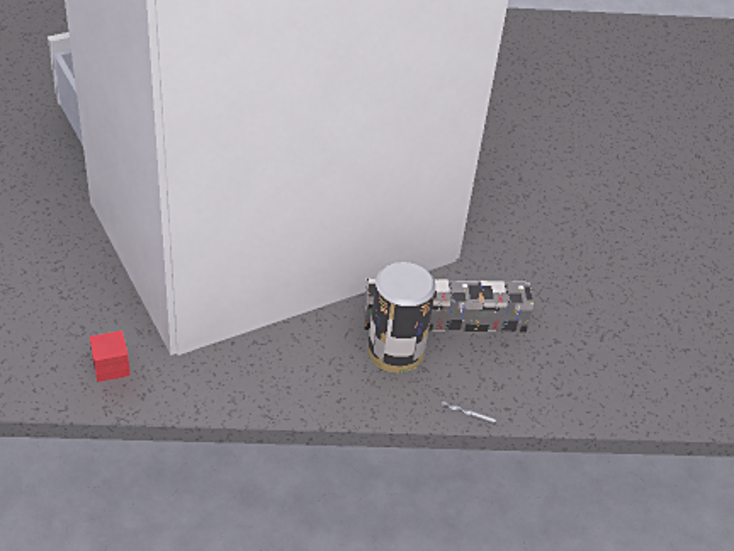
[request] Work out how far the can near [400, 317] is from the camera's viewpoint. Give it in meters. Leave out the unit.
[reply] 1.22
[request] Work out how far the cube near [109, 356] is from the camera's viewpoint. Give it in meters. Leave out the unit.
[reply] 1.23
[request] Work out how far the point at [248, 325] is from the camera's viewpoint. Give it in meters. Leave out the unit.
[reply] 1.31
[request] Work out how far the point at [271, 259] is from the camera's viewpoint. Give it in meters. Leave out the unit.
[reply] 1.25
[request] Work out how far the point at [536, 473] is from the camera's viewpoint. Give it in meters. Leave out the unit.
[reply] 2.24
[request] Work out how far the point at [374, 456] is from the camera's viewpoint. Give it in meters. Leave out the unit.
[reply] 2.24
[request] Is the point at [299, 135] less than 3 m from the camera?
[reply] Yes.
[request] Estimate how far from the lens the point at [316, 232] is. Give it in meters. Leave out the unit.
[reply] 1.26
